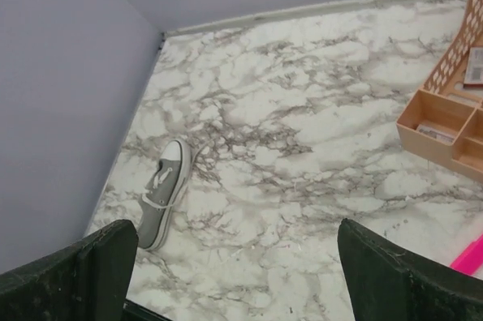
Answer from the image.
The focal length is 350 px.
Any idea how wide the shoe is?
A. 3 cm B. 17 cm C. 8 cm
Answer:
C. 8 cm
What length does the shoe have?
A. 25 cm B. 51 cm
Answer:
A. 25 cm
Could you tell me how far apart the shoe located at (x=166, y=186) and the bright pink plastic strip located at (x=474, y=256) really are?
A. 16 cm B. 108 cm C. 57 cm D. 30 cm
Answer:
C. 57 cm
